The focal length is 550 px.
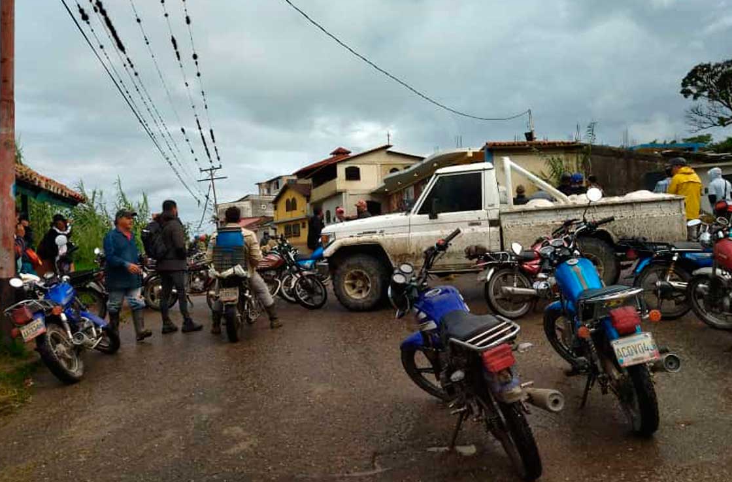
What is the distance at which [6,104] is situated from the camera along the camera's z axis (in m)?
6.65

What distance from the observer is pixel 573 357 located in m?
4.06

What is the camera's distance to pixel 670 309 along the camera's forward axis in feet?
20.4

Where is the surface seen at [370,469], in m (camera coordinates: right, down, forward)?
(0.03, 1.38, 3.28)

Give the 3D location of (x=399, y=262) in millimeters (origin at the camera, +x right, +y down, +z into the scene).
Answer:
(502, 321, 8131)

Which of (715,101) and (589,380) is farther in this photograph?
(715,101)

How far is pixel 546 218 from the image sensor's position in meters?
7.75

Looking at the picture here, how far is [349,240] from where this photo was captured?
8.24 metres

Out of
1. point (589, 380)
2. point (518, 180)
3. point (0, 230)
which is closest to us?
point (589, 380)

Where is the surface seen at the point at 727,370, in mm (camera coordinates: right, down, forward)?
(3048, 1092, 4595)

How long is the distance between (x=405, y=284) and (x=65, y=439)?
279cm

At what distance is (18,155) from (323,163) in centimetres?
3367

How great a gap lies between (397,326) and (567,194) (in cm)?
478

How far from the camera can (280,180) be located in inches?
2873

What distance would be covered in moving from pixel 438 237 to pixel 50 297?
197 inches

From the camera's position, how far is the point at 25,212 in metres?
12.6

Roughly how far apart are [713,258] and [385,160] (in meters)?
37.4

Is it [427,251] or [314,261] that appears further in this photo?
[314,261]

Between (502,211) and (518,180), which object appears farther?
(518,180)

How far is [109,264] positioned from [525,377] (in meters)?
5.13

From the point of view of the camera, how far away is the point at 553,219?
773cm

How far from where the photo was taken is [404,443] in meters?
3.61

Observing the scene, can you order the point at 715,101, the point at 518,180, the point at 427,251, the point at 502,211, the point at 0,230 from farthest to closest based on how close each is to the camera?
the point at 715,101
the point at 518,180
the point at 502,211
the point at 0,230
the point at 427,251
